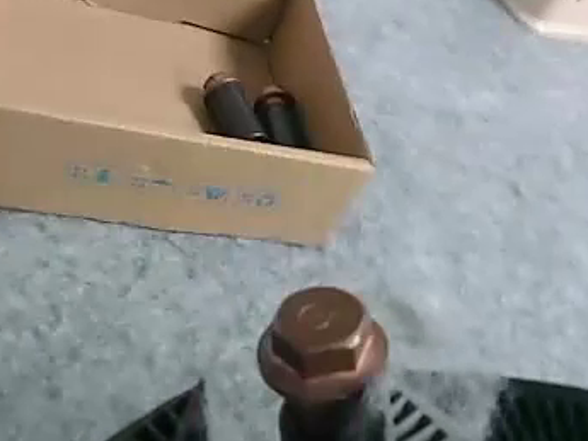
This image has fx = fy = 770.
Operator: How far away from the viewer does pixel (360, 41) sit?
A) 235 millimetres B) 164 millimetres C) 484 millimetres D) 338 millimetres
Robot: C
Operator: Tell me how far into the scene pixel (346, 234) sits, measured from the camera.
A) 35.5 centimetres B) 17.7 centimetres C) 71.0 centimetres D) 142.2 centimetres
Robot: A
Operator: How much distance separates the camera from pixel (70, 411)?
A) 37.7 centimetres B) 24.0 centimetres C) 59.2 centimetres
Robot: B
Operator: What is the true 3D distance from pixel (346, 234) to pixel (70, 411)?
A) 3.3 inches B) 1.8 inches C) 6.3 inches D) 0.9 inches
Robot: C
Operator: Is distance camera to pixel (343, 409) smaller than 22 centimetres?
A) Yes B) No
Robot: A
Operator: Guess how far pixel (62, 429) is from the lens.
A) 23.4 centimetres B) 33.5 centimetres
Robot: A
